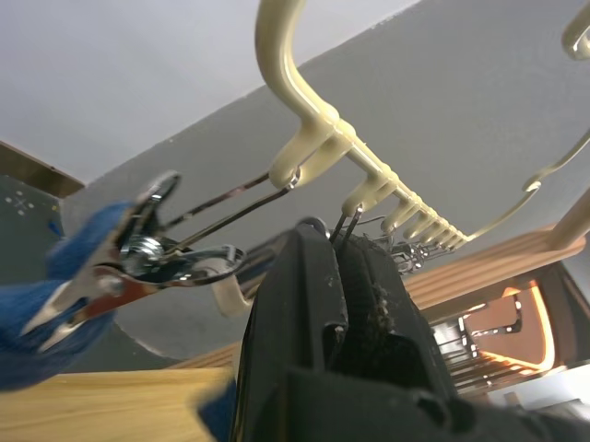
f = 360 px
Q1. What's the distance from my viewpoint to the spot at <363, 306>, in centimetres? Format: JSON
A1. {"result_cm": 6.9}

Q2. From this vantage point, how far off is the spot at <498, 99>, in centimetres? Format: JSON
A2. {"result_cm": 67.9}

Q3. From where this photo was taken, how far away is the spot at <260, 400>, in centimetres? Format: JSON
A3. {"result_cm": 6.0}

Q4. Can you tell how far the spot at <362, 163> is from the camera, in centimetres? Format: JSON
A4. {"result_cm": 11.5}

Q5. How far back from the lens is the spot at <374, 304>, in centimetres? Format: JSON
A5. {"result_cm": 6.8}

